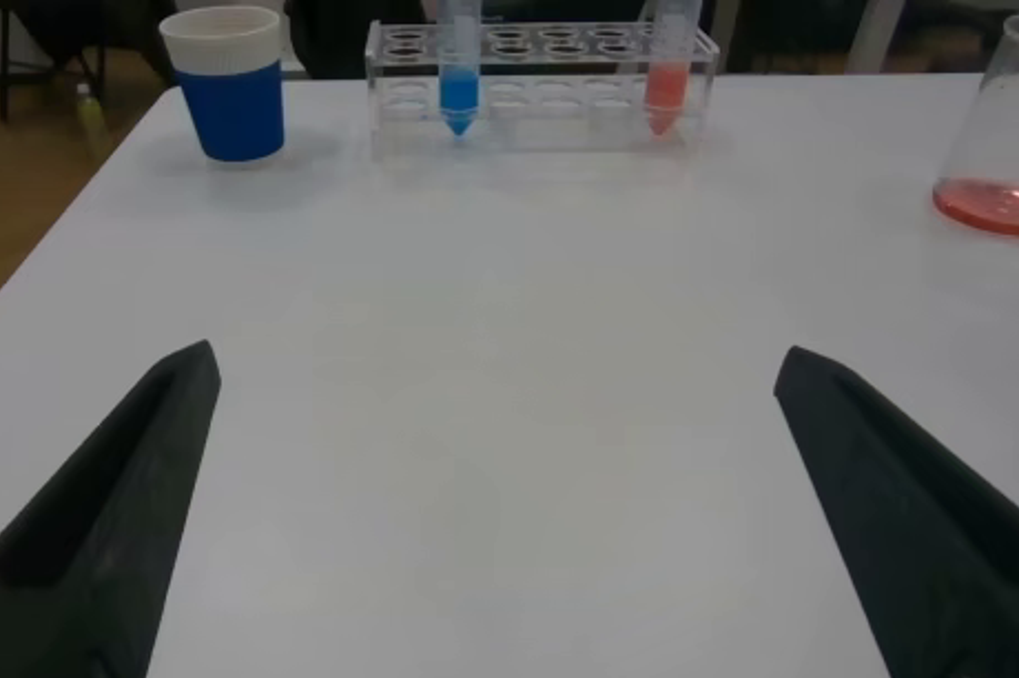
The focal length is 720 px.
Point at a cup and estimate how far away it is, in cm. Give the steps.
Location: (220, 40)
Endpoints: (179, 86), (279, 83)
Span in pixels = √((279 - 179)² + (86 - 83)²) = 100 px
Actual span ≈ 6.4 cm
Distance = focal length · actual span / span in pixels = 720 · 6.4 / 100 = 46.1 cm
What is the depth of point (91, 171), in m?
2.158
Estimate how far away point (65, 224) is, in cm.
44.7
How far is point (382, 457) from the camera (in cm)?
30.1
